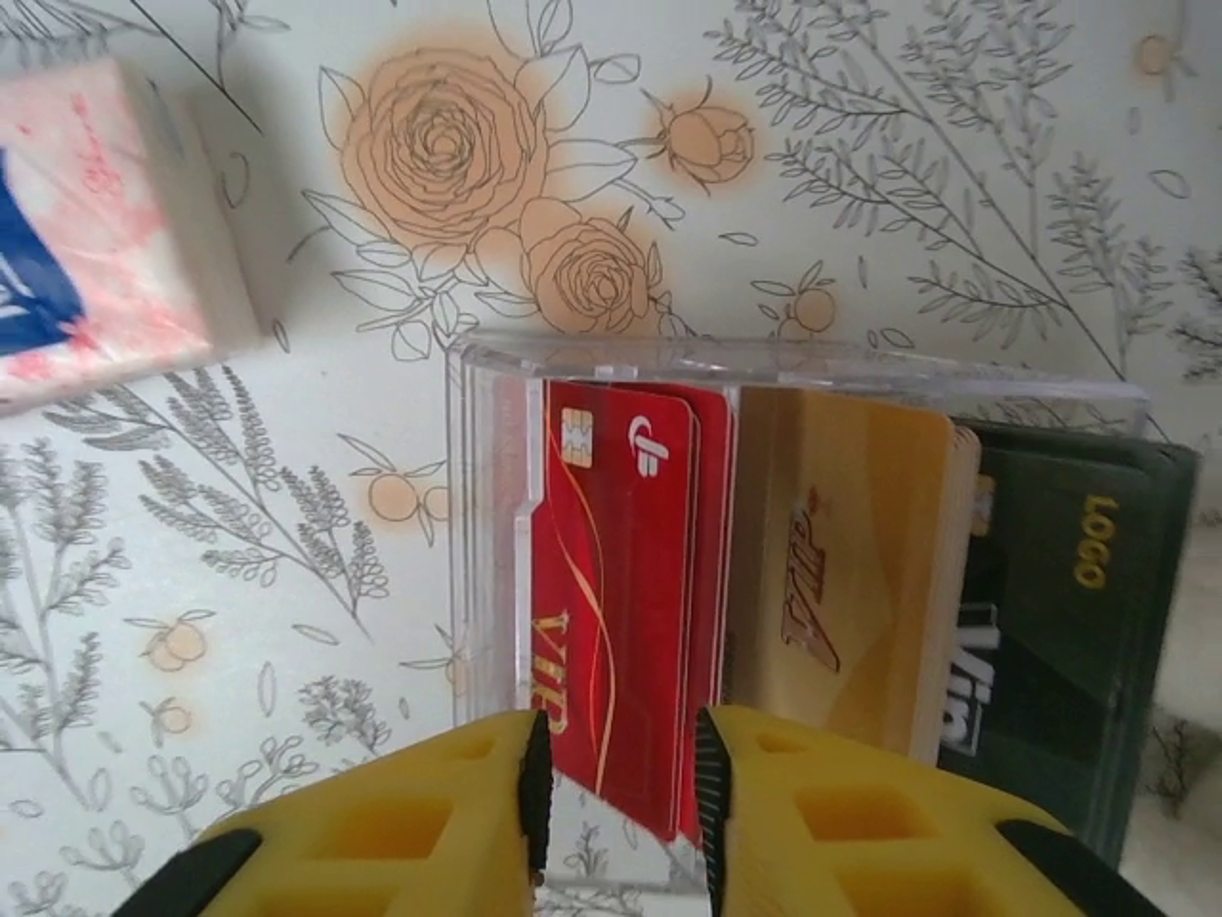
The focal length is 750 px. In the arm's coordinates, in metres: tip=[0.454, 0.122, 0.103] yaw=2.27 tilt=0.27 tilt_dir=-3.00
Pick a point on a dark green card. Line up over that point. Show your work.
Dark green card: pixel (1070, 612)
Going straight down, the gripper lands at: (580, 581)
Error right in the picture ≈ 0.079 m
Error up in the picture ≈ 0.002 m
Picture right, in the arm's axes = (cos(yaw), sin(yaw)) = (cos(2.27), sin(2.27)) = (-0.644, 0.765)
Picture up, in the arm's axes = (-sin(yaw), cos(yaw)) = (-0.765, -0.644)
Move = error right * picture right + error up * picture up = 0.079 * (-0.644, 0.765) + 0.002 * (-0.765, -0.644) = (-0.052, 0.059) m
Target = tip + move = (0.454, 0.122) + (-0.052, 0.059) = (0.402, 0.181) m
Length of the move = sqrt((-0.052)^2 + 0.059^2) = 0.079 m
Lined up to begin with (within 0.02 m)? 0.079 >= 0.02, so no
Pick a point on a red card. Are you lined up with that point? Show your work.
Red card: pixel (621, 575)
Going straight down, the gripper lands at: (580, 581)
Error right in the picture ≈ 0.007 m
Error up in the picture ≈ 0.003 m
Picture right, in the arm's axes = (cos(yaw), sin(yaw)) = (cos(2.27), sin(2.27)) = (-0.644, 0.765)
Picture up, in the arm's axes = (-sin(yaw), cos(yaw)) = (-0.765, -0.644)
Move = error right * picture right + error up * picture up = 0.007 * (-0.644, 0.765) + 0.003 * (-0.765, -0.644) = (-0.007, 0.003) m
Target = tip + move = (0.454, 0.122) + (-0.007, 0.003) = (0.447, 0.125) m
Length of the move = sqrt((-0.007)^2 + 0.003^2) = 0.008 m
Lined up (within 0.02 m)? 0.008 < 0.02, so yes
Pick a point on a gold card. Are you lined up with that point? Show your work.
Gold card: pixel (841, 575)
Going straight down, the gripper lands at: (580, 581)
Error right in the picture ≈ 0.043 m
Error up in the picture ≈ 0.007 m
Picture right, in the arm's axes = (cos(yaw), sin(yaw)) = (cos(2.27), sin(2.27)) = (-0.644, 0.765)
Picture up, in the arm's axes = (-sin(yaw), cos(yaw)) = (-0.765, -0.644)
Move = error right * picture right + error up * picture up = 0.043 * (-0.644, 0.765) + 0.007 * (-0.765, -0.644) = (-0.033, 0.028) m
Target = tip + move = (0.454, 0.122) + (-0.033, 0.028) = (0.421, 0.150) m
Length of the move = sqrt((-0.033)^2 + 0.028^2) = 0.043 m
Lined up (within 0.02 m)? 0.043 >= 0.02, so no
